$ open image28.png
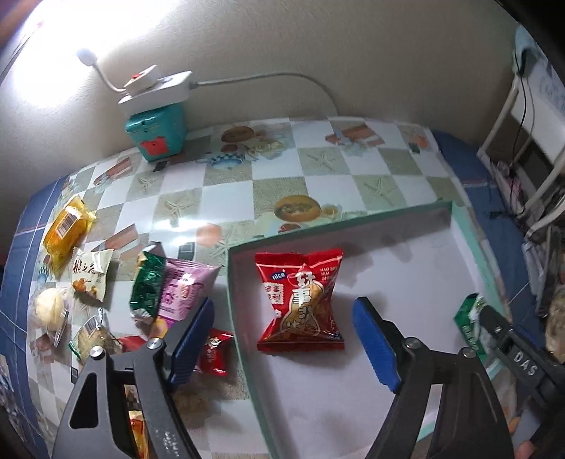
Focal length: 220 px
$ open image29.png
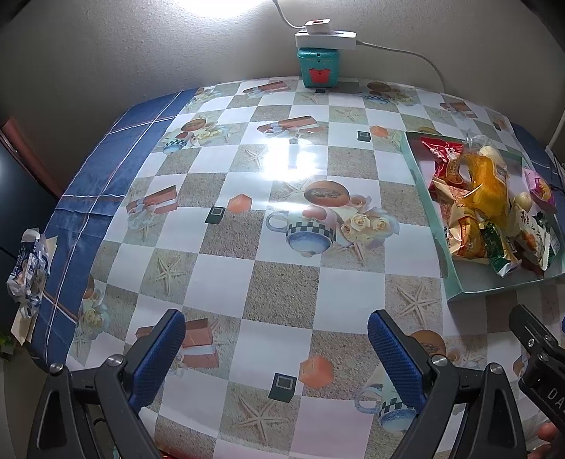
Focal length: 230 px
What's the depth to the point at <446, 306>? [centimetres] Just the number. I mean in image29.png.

18.5

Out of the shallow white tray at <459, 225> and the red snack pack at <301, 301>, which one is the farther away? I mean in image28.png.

shallow white tray

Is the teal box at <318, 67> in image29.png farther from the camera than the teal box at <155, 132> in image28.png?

yep

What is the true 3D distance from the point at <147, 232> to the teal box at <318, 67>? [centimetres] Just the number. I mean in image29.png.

42.1

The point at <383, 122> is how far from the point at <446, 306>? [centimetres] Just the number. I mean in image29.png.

29.9

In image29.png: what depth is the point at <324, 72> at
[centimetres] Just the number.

38.5

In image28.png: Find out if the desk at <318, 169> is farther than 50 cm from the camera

nope

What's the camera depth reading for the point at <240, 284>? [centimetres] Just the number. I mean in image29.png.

22.4

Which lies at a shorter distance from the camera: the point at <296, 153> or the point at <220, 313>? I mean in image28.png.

point at <220, 313>

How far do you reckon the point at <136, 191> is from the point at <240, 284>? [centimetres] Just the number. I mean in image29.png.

24.5

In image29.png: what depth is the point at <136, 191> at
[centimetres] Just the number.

32.1

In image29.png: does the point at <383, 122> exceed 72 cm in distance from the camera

nope

